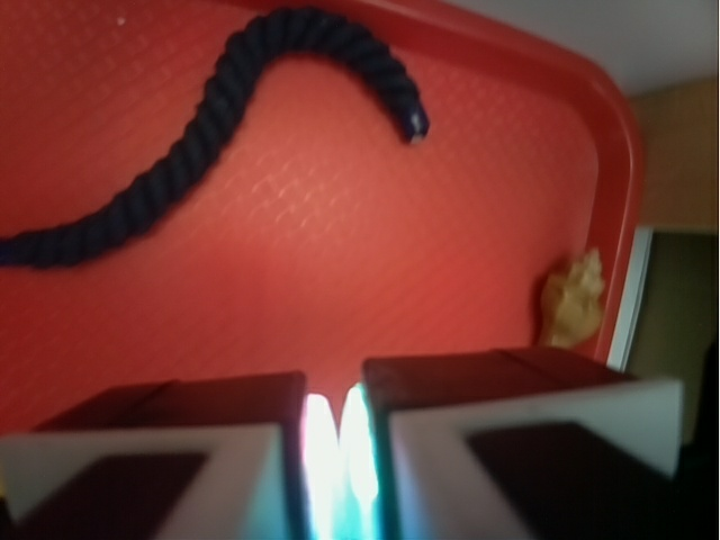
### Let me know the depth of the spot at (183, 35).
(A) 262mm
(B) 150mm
(B)

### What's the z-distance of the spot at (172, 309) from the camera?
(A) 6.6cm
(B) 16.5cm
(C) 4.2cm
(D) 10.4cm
(B)

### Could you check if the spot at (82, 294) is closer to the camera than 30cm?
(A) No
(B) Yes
(B)

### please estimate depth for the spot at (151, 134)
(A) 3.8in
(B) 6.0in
(B)

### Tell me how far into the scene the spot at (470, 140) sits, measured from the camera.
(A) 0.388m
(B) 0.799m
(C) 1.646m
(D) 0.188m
(D)

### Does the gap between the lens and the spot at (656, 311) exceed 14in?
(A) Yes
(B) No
(B)

